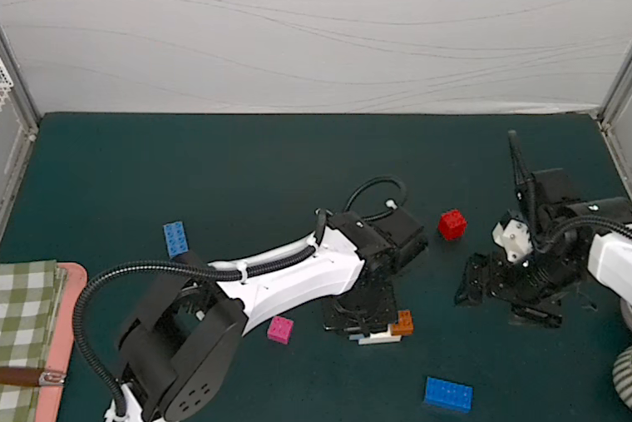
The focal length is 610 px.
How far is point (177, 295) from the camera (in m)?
0.539
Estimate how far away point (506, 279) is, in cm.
77.0
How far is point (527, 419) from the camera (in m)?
0.893
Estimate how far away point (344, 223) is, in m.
0.689
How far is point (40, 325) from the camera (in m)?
0.934
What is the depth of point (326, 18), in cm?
111.3
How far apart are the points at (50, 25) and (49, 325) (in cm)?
53.8
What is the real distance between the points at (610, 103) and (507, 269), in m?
0.642
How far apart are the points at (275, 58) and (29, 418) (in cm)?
72.3
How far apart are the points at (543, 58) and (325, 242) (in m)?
0.752
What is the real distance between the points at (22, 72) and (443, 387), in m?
0.941
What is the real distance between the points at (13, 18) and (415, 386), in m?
0.918
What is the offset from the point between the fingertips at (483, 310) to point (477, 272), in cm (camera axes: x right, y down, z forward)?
-2.8, -6.4, -6.8
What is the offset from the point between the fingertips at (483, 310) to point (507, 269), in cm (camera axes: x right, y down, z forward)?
0.7, -7.0, -7.8
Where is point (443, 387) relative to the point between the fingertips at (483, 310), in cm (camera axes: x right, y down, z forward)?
-5.3, 11.3, 1.2
